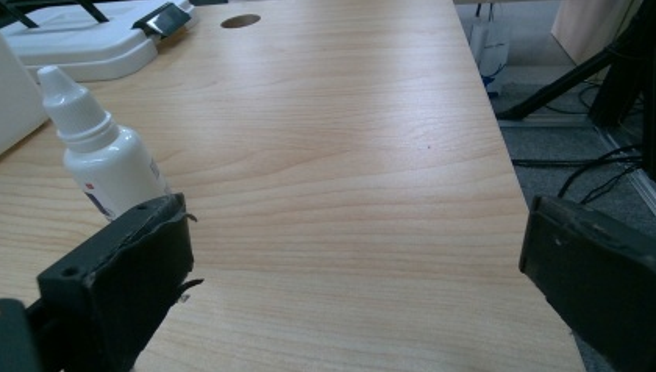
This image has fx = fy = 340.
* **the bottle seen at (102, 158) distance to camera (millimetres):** 133
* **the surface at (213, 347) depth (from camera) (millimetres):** 124
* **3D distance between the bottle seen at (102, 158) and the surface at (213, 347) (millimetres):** 85
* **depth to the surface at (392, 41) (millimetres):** 315
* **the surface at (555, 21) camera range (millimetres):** 1618
